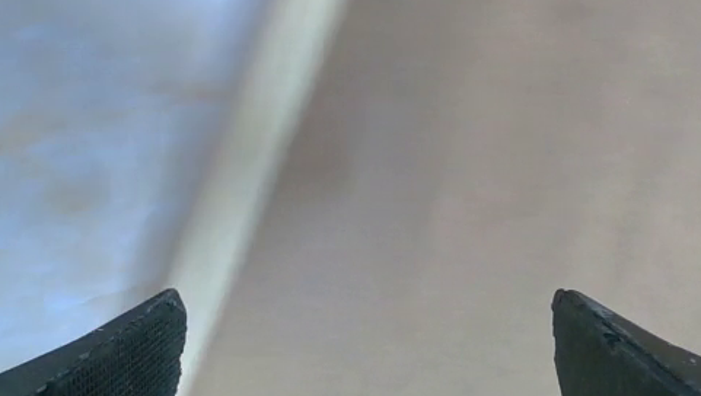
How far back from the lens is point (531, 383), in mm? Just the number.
263
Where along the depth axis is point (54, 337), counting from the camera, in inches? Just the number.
7.1
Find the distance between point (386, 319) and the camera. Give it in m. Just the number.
0.223
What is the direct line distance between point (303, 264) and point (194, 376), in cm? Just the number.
5.0
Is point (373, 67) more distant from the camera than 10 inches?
no
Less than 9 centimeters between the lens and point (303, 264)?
no
